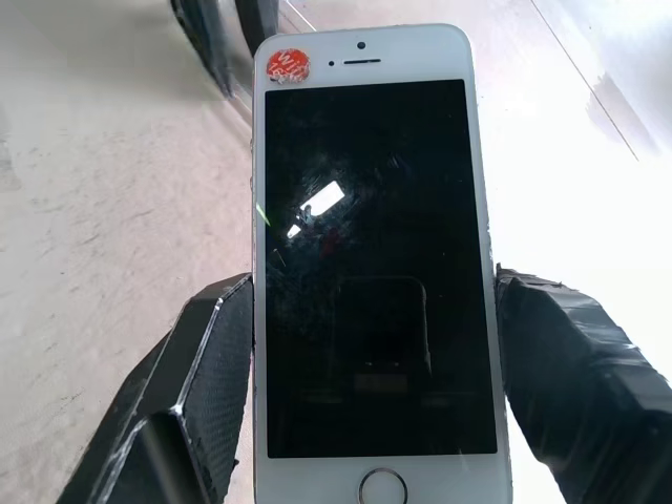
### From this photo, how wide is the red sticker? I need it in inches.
0.5

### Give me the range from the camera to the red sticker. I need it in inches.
4.4

